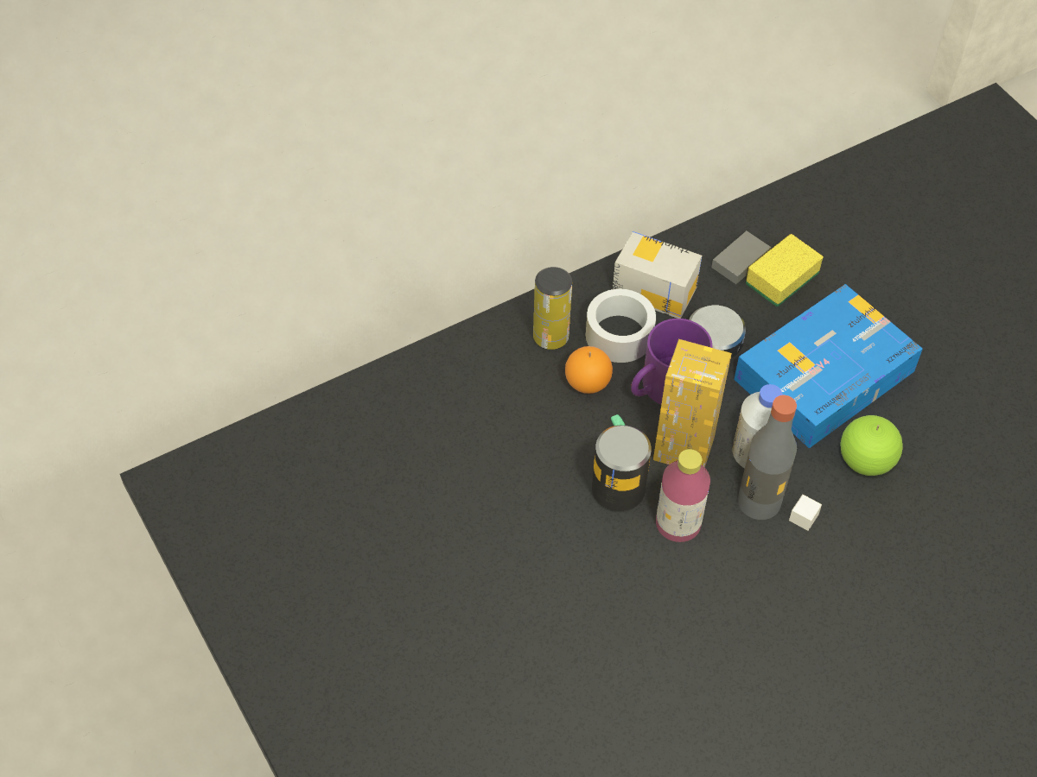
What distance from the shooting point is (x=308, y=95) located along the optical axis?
148.24 inches

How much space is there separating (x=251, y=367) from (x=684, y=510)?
1.477 meters

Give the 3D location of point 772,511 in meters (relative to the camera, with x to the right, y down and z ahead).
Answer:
(0.345, 0.168, 2.123)

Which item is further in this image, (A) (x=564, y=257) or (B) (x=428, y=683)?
(A) (x=564, y=257)

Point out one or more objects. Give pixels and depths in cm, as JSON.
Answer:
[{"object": "box", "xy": [658, 273], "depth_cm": 229.2}]

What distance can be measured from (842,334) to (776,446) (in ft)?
1.053

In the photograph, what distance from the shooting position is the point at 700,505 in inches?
80.69

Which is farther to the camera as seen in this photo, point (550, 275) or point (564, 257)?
point (564, 257)

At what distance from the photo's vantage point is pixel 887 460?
2.129 m

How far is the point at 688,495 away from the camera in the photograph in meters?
2.022

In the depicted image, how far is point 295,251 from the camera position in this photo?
3474mm

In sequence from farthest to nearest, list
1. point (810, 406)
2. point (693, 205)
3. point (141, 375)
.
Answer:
1. point (693, 205)
2. point (141, 375)
3. point (810, 406)

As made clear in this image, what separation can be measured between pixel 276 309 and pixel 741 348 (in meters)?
1.379

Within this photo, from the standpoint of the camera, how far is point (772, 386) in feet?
6.870

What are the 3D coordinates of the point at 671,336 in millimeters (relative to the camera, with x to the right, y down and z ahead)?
(222, -76, 2252)

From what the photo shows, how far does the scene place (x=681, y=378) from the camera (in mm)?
2024

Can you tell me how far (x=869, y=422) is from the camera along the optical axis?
2.141 metres

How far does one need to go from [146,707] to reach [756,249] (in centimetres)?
138.0
